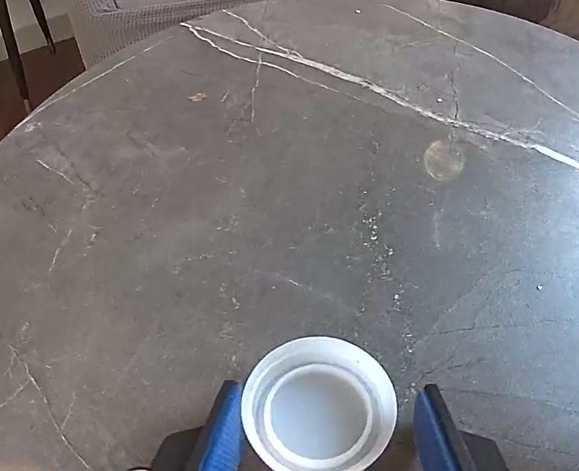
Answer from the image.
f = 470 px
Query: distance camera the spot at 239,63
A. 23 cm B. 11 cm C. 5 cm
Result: A
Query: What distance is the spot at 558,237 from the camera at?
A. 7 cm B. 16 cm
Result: B
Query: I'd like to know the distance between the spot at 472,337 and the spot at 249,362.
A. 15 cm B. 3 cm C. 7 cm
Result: C
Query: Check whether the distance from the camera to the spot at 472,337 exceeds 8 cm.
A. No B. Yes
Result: B
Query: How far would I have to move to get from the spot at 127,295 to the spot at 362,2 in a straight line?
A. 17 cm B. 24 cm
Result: B
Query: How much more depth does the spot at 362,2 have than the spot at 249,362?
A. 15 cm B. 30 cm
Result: A
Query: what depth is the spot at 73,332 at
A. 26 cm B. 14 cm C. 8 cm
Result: B
